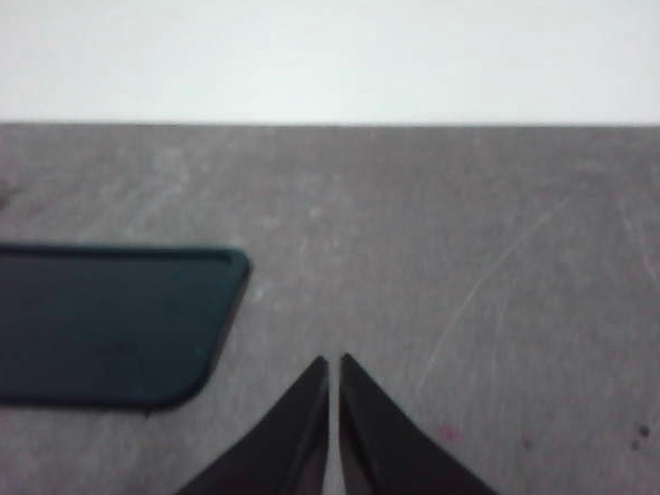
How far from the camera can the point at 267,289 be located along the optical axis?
1.192 ft

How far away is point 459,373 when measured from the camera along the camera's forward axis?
288 millimetres

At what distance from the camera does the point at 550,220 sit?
1.476 ft

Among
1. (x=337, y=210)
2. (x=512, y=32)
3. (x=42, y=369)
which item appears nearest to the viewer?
(x=42, y=369)

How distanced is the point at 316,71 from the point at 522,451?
549mm

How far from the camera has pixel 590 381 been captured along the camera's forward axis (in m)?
0.28

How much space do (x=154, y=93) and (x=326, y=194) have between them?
0.34 metres

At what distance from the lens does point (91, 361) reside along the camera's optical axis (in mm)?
297

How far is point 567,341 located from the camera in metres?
0.31

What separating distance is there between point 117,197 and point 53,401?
10.88 inches

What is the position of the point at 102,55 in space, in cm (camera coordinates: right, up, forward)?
(-30.4, 25.7, 67.5)

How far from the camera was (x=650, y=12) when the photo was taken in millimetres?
604

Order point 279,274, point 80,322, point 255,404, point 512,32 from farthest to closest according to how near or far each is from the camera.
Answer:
point 512,32 → point 279,274 → point 80,322 → point 255,404

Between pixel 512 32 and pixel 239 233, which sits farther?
pixel 512 32

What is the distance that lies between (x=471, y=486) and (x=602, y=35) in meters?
0.70

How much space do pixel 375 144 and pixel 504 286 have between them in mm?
320

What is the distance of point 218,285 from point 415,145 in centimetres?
35.9

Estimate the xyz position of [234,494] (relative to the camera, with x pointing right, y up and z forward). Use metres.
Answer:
(-0.013, -0.034, 0.069)

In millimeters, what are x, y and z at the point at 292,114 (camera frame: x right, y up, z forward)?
(-52, 185, 696)

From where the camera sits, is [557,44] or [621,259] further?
[557,44]

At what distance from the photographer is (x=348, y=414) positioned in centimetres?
9.8

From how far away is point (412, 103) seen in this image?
2.222ft

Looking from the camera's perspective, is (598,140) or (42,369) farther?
(598,140)
